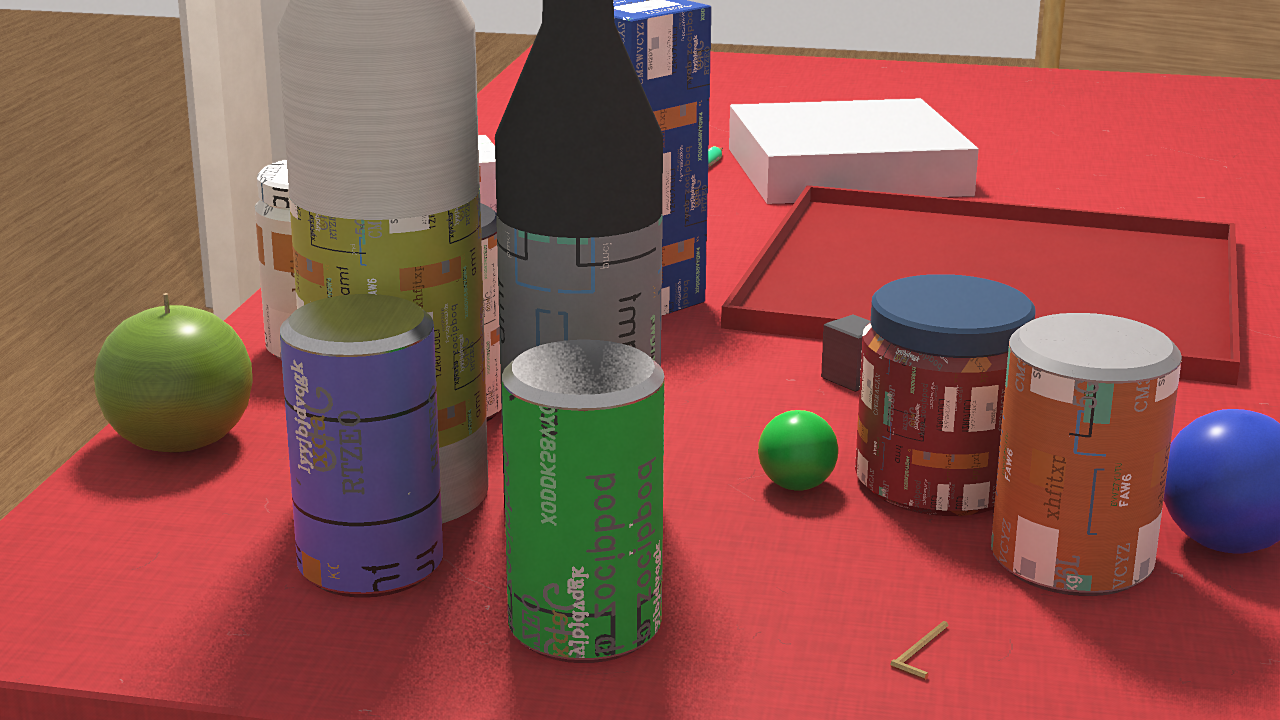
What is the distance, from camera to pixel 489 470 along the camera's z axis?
0.928m

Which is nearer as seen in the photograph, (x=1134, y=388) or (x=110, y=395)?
(x=1134, y=388)

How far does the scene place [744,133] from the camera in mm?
1410

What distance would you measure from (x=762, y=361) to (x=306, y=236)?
1.085 feet

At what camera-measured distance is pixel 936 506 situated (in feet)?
2.877

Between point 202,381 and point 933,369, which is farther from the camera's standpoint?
point 202,381

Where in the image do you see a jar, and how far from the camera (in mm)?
[936,391], 855 mm

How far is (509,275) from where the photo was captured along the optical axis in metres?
0.826

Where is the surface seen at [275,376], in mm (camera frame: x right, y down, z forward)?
(-208, 9, 1039)

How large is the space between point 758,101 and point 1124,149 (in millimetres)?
325

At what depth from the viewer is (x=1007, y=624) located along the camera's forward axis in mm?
791

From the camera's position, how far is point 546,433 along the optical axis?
718 millimetres

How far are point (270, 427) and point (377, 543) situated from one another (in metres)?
0.203

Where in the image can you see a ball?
(798, 450)

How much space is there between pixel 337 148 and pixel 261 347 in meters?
0.308

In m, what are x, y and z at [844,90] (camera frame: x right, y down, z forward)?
(0.186, -0.245, 1.659)

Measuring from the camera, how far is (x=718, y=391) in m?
1.023

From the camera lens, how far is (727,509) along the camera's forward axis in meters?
0.890
